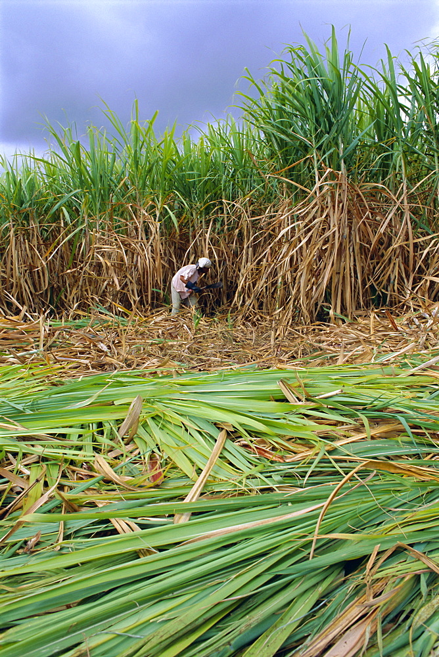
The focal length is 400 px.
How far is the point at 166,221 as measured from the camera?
3.94 metres

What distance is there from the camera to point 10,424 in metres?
1.24

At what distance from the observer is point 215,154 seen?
395 cm

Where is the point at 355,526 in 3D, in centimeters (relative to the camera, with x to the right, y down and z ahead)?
(29, 42, 85)

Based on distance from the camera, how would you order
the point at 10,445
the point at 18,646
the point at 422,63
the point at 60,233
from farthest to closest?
the point at 60,233 → the point at 422,63 → the point at 10,445 → the point at 18,646

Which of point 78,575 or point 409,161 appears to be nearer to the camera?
point 78,575

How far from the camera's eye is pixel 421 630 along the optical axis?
2.24ft

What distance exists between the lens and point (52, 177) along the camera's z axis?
409 centimetres

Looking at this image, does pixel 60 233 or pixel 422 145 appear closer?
pixel 422 145

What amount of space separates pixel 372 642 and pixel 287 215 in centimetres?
231

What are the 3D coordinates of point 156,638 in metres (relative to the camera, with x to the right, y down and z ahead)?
(-0.10, 0.50, 0.65)

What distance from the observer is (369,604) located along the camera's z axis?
697mm

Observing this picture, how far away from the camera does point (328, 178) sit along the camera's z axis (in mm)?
2590

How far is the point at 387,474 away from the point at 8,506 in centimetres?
94

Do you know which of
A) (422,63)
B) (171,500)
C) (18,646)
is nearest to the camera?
(18,646)

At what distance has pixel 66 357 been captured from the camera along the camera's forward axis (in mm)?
2047

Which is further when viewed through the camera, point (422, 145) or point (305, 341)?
point (422, 145)

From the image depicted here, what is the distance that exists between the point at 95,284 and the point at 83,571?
3.21m

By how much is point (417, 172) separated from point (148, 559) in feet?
9.72

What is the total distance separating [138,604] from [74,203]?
3.86 m

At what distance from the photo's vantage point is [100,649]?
645 millimetres

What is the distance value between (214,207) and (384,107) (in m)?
1.75

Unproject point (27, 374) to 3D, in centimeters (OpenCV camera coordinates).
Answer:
(-83, 20, 174)
